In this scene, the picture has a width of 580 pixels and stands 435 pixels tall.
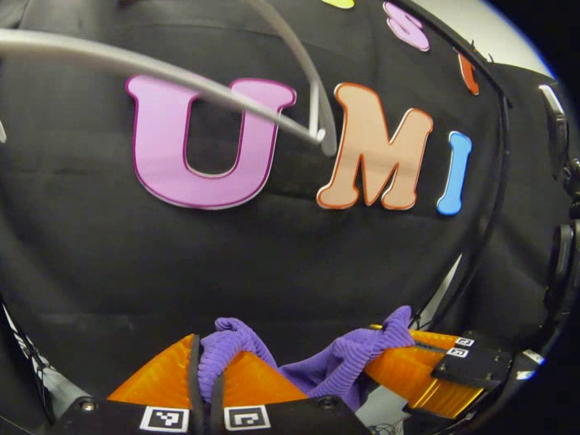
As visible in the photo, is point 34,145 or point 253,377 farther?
point 34,145

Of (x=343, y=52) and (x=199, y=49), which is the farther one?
(x=343, y=52)

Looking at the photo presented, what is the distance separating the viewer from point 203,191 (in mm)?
444

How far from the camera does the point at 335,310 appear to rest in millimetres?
610

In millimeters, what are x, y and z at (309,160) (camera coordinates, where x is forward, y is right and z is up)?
(502, 42, 124)

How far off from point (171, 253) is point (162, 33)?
493 mm

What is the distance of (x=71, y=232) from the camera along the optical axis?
35.8 cm

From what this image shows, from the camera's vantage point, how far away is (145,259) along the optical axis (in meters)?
0.430

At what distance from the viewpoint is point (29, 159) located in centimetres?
29.0

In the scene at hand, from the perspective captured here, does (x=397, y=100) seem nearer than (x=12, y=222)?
No

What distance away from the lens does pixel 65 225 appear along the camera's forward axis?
0.351m

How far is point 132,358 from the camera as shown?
0.429m

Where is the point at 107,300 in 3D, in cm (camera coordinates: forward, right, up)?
(40.7, -35.7, -19.9)

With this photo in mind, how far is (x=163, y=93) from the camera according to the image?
36.2cm

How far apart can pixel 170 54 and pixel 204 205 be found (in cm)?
33.5

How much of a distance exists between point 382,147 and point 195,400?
0.583 metres

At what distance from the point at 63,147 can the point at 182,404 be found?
19.46 inches

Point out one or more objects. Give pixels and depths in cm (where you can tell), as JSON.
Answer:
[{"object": "booth wall", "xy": [213, 264], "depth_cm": 48.9}, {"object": "purple cloth", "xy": [327, 366]}]
